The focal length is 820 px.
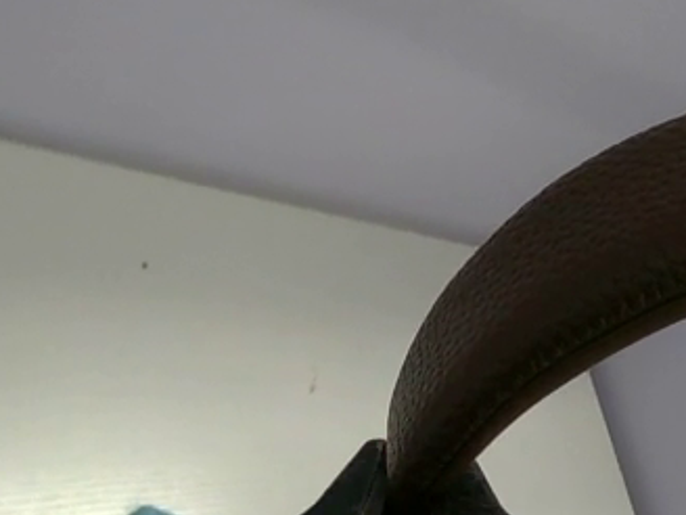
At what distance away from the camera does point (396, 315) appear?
0.845 metres

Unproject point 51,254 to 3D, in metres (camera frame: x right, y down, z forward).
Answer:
(-0.212, 0.000, 0.637)

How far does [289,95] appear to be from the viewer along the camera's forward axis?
0.694m

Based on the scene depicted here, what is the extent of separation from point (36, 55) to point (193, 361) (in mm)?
242

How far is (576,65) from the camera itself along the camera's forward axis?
732 millimetres

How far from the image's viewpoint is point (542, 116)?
791 millimetres

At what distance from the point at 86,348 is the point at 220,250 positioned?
0.540 ft

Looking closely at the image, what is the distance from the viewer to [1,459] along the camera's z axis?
1.767 feet

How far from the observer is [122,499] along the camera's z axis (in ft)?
1.876

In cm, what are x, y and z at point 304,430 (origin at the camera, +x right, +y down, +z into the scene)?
(-3.3, 14.8, 69.8)

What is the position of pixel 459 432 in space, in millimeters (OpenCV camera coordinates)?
(15, 23, 104)

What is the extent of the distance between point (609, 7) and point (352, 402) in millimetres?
403

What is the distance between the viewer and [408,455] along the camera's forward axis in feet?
0.359

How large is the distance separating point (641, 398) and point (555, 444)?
0.153 meters

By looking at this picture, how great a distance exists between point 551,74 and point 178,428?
439mm

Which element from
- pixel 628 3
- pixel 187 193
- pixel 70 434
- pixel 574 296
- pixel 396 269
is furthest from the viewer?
pixel 396 269

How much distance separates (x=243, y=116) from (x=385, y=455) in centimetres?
60.0

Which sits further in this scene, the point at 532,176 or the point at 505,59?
the point at 532,176

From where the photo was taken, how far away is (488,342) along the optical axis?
0.102 meters

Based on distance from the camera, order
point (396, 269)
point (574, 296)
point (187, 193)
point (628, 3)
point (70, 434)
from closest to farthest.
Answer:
point (574, 296)
point (70, 434)
point (628, 3)
point (187, 193)
point (396, 269)

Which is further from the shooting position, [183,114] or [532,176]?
[532,176]

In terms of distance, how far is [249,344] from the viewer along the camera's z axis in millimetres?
708

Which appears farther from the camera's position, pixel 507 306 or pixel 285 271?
pixel 285 271
